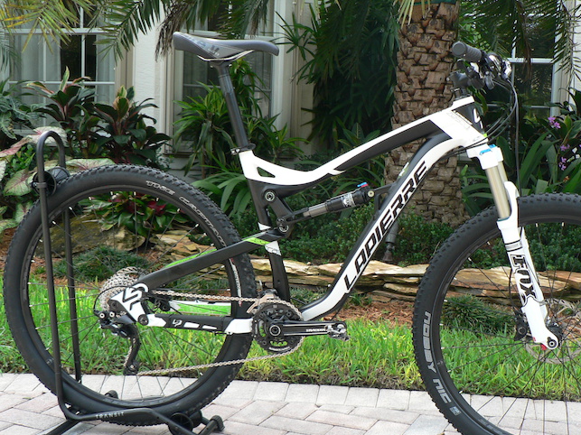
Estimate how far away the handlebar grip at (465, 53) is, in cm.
200.6
